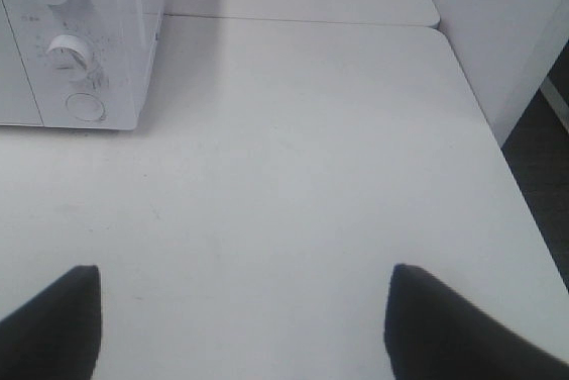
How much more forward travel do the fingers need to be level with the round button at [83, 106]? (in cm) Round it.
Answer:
~38 centimeters
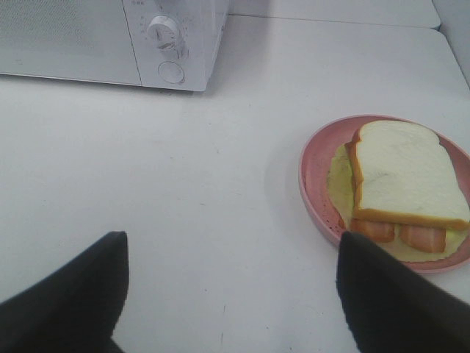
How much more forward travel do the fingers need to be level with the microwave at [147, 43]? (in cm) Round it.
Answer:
~40 centimeters
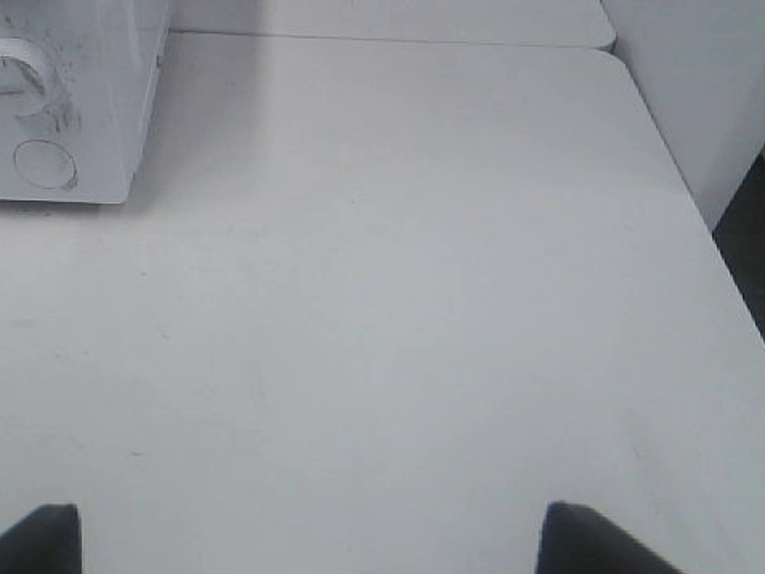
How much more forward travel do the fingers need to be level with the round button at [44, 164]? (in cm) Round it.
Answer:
~40 centimeters
